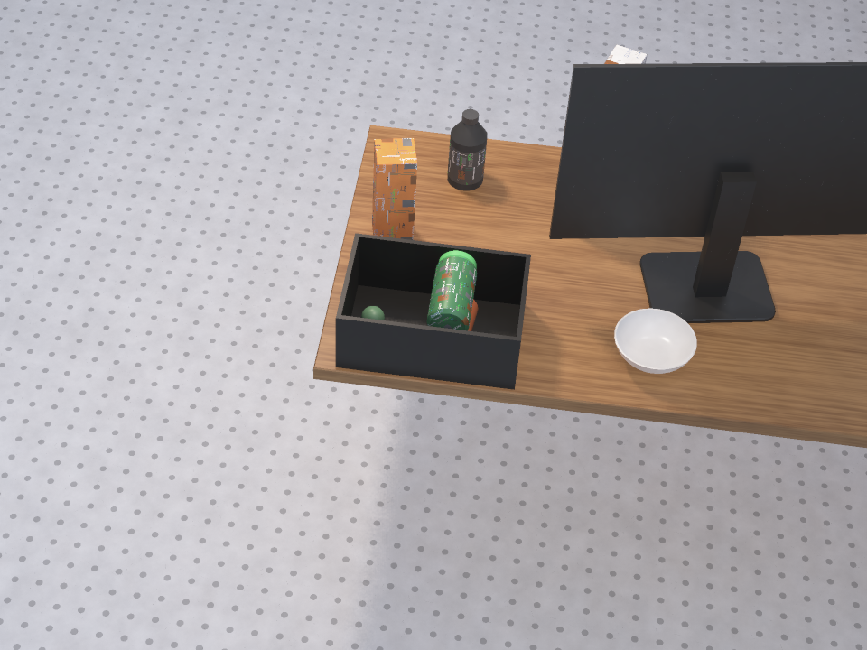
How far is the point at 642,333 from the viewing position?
2.681 metres

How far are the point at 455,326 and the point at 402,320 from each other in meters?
0.172

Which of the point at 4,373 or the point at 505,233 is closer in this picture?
the point at 505,233

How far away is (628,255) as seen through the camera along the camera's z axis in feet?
9.257

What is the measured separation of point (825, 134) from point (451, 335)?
0.685 meters

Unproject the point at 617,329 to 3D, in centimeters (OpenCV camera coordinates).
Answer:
(31.0, 0.8, 264.2)

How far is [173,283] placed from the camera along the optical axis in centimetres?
364.9

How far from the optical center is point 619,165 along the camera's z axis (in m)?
2.539

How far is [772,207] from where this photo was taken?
2.634 meters

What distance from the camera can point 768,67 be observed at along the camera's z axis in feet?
7.913

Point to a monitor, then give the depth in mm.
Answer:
(713, 170), 2561 mm

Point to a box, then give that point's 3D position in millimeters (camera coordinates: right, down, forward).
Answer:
(394,188), at (-68, -236, 2697)

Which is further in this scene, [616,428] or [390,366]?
[616,428]

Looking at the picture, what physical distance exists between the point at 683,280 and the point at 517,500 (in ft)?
2.358

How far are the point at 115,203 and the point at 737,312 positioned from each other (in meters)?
1.728

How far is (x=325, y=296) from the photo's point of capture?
3643 mm

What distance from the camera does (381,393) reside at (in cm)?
345.1

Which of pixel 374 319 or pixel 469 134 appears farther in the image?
pixel 469 134

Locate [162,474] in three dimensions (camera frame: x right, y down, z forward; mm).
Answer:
(-567, 312, 3270)
